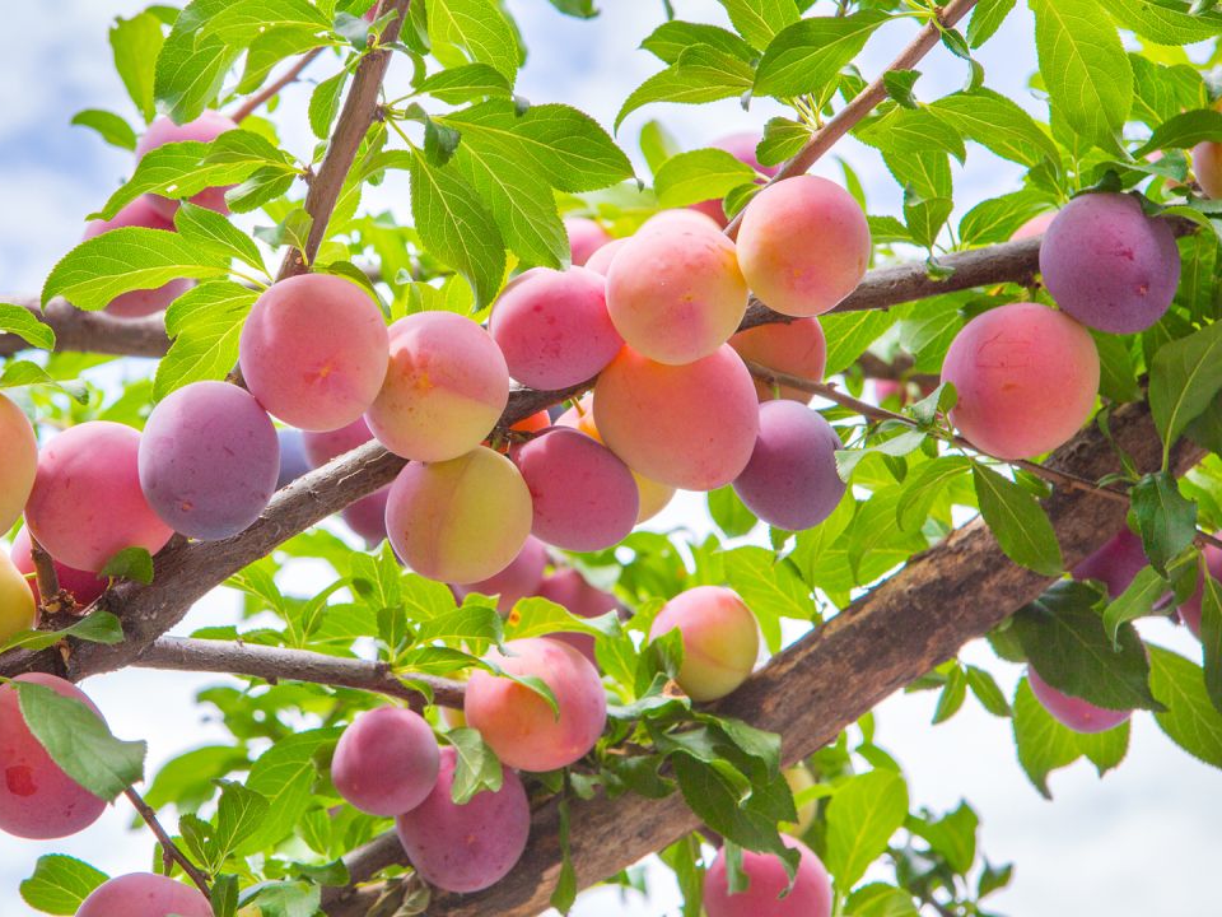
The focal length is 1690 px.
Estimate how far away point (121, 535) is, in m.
0.431
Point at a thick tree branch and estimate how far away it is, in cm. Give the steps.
Location: (820, 679)
Edge pixels: (331, 915), (1185, 445)
Size in pixels = sqrt((1185 - 331)**2 + (915 - 445)**2) = 975 px
Physical size ~ 30.5 cm
Depth = focal length * physical size / size in pixels = 1690 * 30.5 / 975 = 52.9 cm
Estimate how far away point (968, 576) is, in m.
0.528
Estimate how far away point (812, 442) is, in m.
0.469
